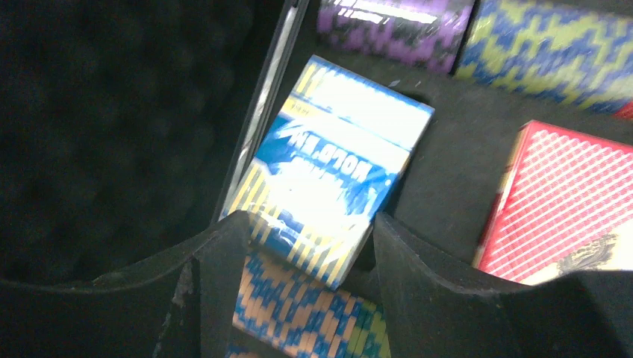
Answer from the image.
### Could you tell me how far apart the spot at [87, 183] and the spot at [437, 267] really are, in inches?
Approx. 5.3 inches.

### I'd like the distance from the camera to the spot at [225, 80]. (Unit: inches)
Approx. 6.6 inches.

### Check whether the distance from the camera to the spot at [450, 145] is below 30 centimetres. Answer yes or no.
Yes.

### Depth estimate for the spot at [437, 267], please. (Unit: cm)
Approx. 8.3 centimetres.

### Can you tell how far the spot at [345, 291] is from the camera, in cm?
Approx. 15.9 centimetres.

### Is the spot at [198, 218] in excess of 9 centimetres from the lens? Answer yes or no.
Yes.

